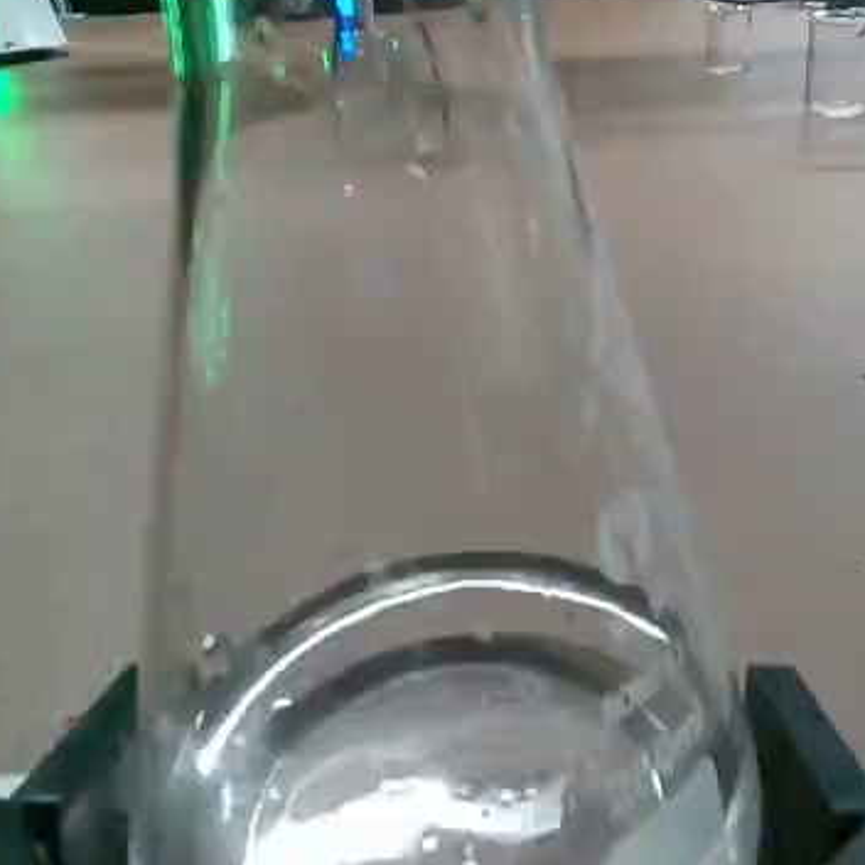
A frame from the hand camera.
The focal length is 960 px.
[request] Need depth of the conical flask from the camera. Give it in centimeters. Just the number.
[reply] 14
